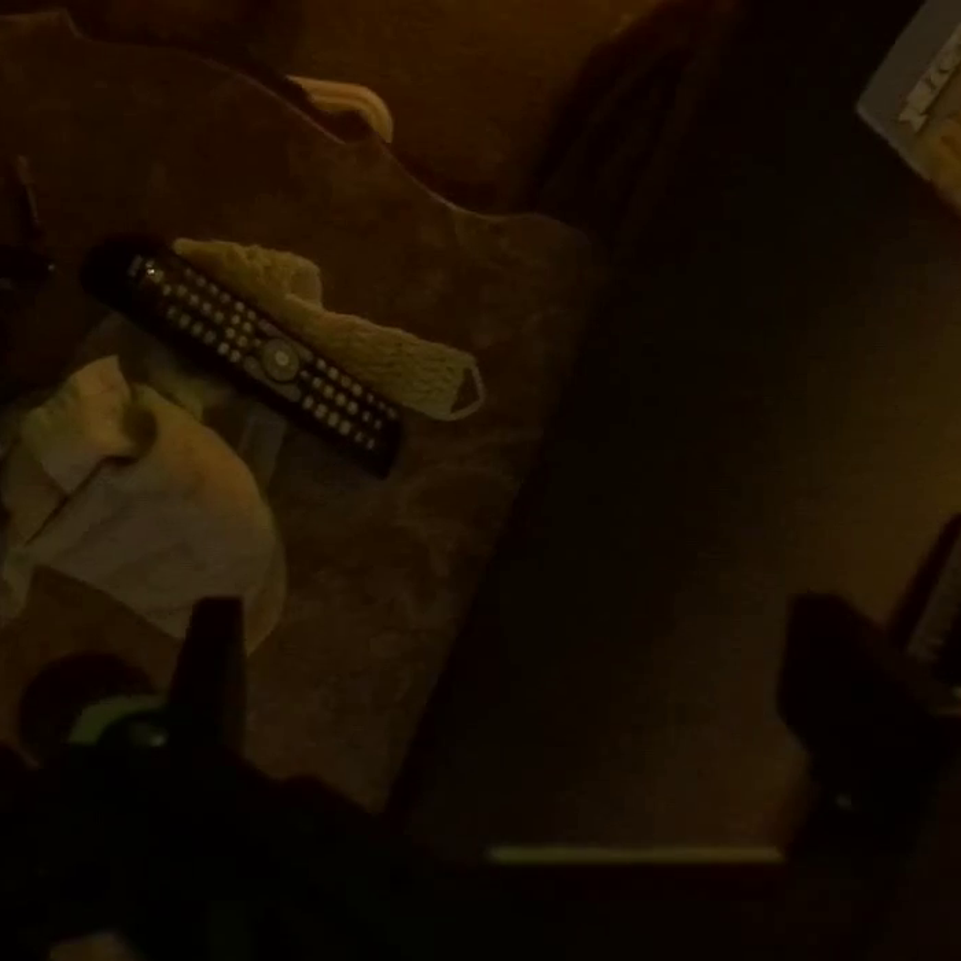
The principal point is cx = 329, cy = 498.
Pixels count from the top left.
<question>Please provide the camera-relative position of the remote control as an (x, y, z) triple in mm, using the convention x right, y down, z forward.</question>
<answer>(-103, -119, 536)</answer>
